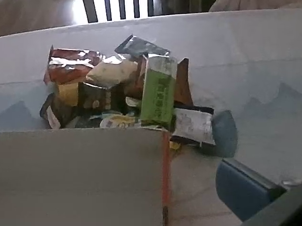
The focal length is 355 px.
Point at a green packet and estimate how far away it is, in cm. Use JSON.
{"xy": [161, 97], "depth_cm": 49.8}
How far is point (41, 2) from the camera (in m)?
2.75
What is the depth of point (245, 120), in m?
0.49
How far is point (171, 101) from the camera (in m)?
0.49
